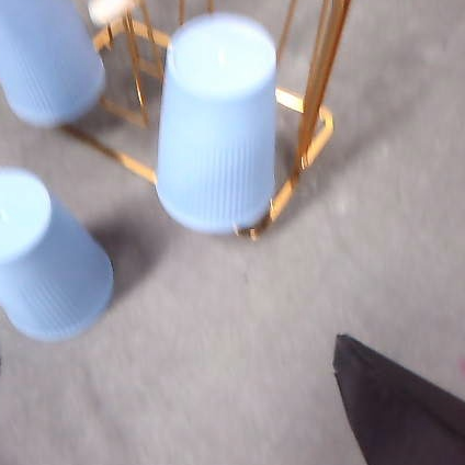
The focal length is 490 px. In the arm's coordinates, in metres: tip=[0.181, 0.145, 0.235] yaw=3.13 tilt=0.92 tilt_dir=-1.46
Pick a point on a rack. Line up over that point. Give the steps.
Rack: pixel (317, 104)
Where the gripper would land: (217, 459)
Gap right in the picture ~ 0.076 m
Gap up in the picture ~ 0.191 m
Picture right, in the arm's axes = (cos(yaw), sin(yaw)) = (cos(3.13), sin(3.13)) = (-1.000, 0.012)
Picture up, in the arm's axes = (-sin(yaw), cos(yaw)) = (-0.012, -1.000)
Move = gap right * picture right + gap up * picture up = 0.076 * (-1.000, 0.012) + 0.191 * (-0.012, -1.000) = (-0.078, -0.190) m
New position = tip + move = (0.181, 0.145) + (-0.078, -0.190) = (0.103, -0.045) m
Distance to move = sqrt((-0.078)**2 + (-0.190)**2) = 0.205 m
Lined up already (within 0.02 m)? 0.205 >= 0.02, so no
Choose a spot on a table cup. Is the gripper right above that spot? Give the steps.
Table cup: pixel (31, 252)
Where the gripper would land: (217, 459)
Gap right in the picture ~ -0.091 m
Gap up in the picture ~ 0.090 m
Picture right, in the arm's axes = (cos(yaw), sin(yaw)) = (cos(3.13), sin(3.13)) = (-1.000, 0.012)
Picture up, in the arm's axes = (-sin(yaw), cos(yaw)) = (-0.012, -1.000)
Move = gap right * picture right + gap up * picture up = -0.091 * (-1.000, 0.012) + 0.090 * (-0.012, -1.000) = (0.090, -0.091) m
New position = tip + move = (0.181, 0.145) + (0.090, -0.091) = (0.271, 0.054) m
Distance to move = sqrt(0.090**2 + (-0.091)**2) = 0.128 m
Lined up (within 0.02 m)? 0.128 >= 0.02, so no
